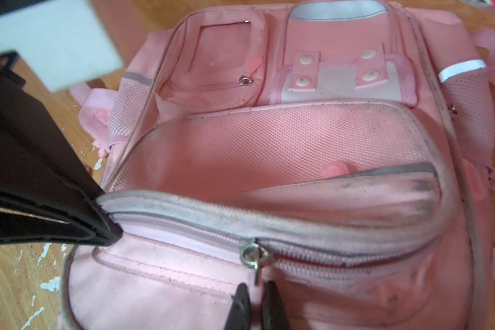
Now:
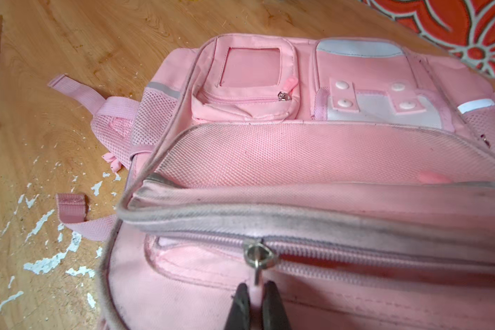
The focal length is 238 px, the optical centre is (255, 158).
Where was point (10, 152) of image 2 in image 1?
hidden
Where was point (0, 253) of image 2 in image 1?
[20, 278]
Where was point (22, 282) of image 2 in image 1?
[42, 300]
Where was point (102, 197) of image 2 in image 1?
hidden
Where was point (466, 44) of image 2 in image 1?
out of view
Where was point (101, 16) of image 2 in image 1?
hidden
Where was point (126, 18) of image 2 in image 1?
hidden
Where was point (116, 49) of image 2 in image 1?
hidden
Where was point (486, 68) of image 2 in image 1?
out of view
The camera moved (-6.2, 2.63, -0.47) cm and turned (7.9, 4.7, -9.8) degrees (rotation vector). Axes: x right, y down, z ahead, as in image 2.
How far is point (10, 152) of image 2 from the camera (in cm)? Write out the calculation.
In image 1: hidden, so can't triangulate
Depth: about 30.6 cm
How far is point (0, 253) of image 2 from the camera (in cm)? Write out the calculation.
In image 1: (20, 278)
Lens distortion: small, but non-square pixels can throw off triangulation
Depth: about 25.1 cm
